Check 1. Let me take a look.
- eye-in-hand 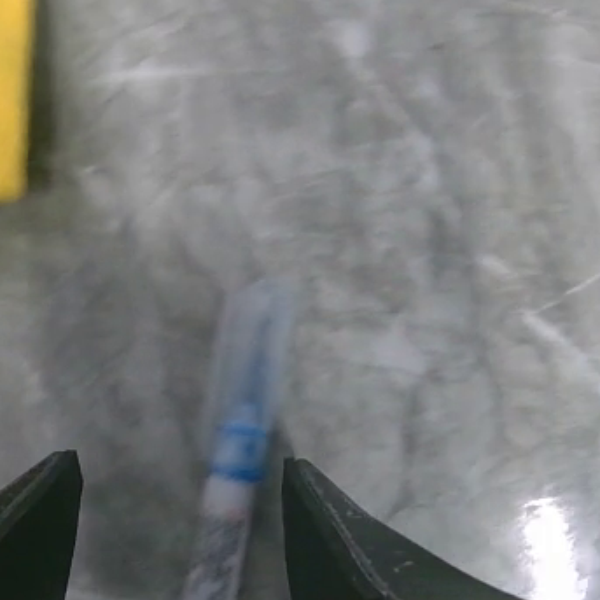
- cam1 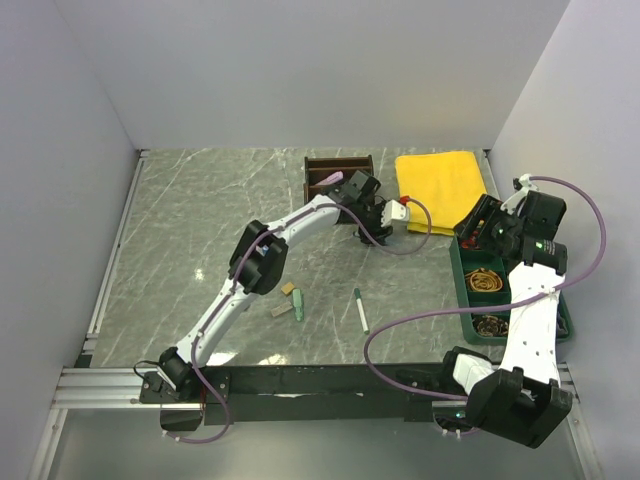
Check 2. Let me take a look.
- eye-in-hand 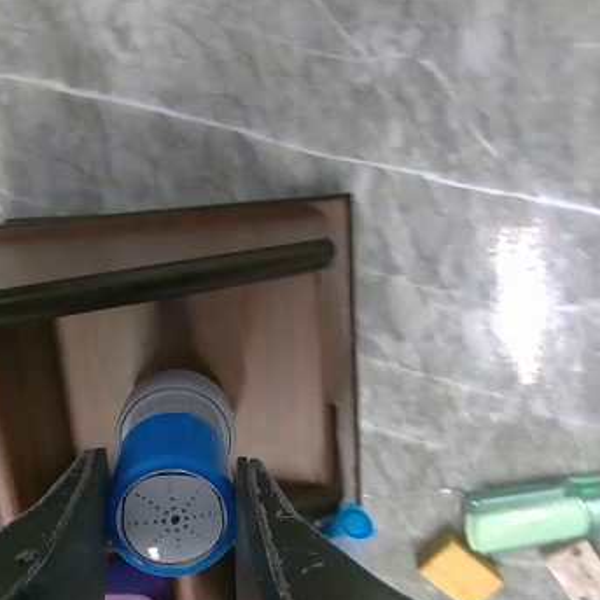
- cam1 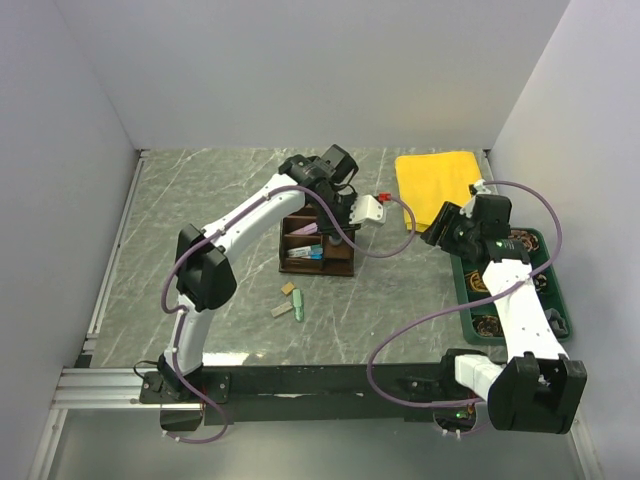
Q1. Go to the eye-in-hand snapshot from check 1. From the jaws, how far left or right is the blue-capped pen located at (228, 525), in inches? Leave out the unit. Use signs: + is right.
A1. +0.4

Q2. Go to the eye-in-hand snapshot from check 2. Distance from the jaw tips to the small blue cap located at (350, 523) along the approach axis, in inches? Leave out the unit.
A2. 0.7

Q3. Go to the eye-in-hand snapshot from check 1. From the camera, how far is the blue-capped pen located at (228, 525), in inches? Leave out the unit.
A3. 5.9

